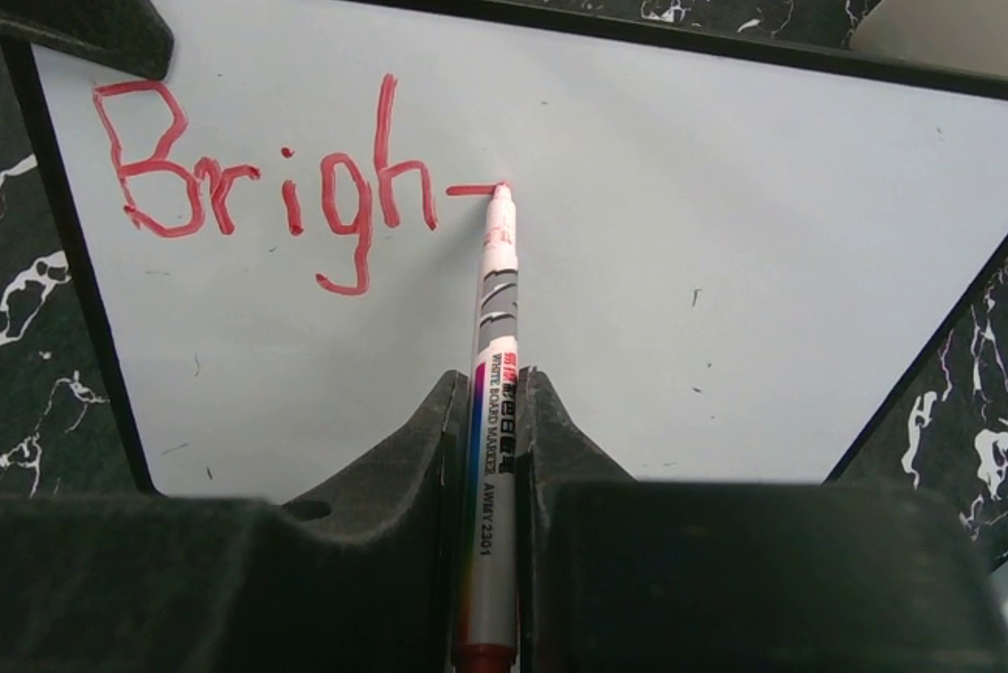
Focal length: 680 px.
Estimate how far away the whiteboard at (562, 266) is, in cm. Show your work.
True span ~ 28.7 cm
Edges: (76, 226), (958, 300)
Span in the image = sqrt((958 - 76)**2 + (300 - 226)**2) = 885 px
Depth = focal length * true span / span in the image = 680 * 28.7 / 885 = 22.1 cm
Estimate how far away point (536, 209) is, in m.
0.197
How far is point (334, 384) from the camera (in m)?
0.233
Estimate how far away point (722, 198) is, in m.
0.202
